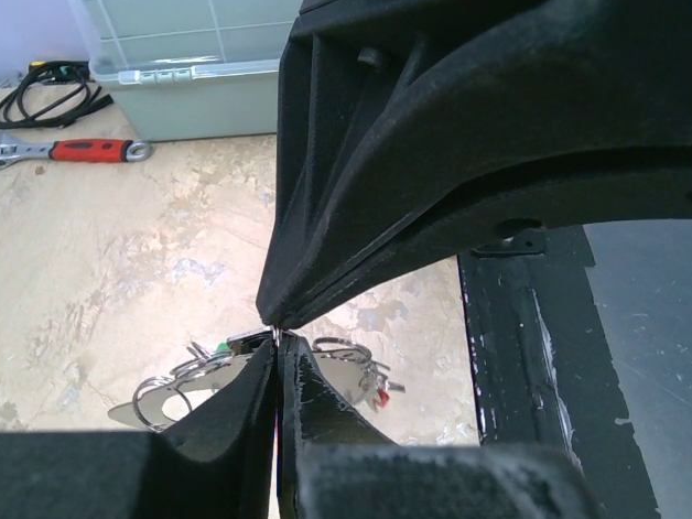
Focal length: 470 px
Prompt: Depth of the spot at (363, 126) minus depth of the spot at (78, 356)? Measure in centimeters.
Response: -32.8

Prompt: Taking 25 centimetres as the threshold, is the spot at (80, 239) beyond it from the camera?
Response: Yes.

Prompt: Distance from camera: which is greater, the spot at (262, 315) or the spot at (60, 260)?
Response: spot at (60, 260)

